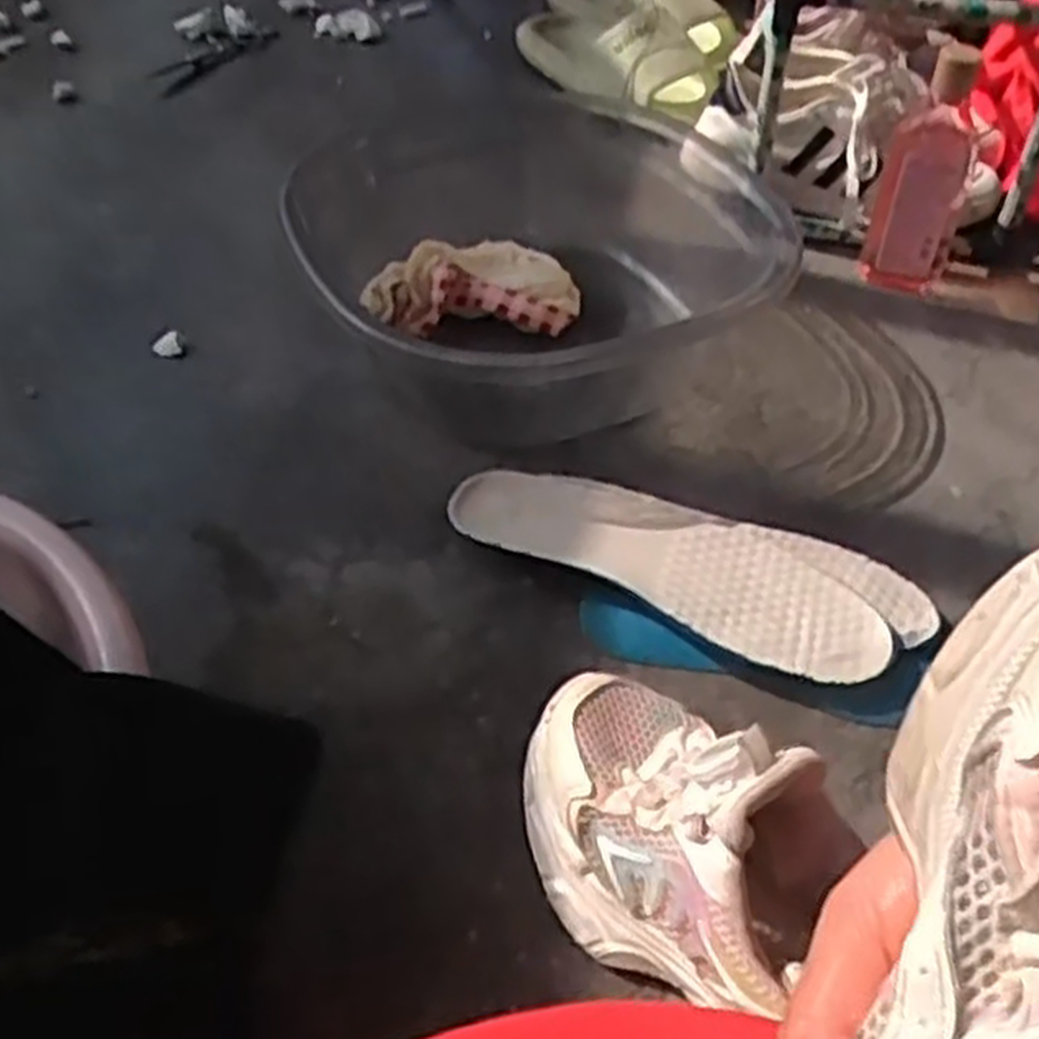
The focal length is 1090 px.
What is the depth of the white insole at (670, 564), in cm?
58.8
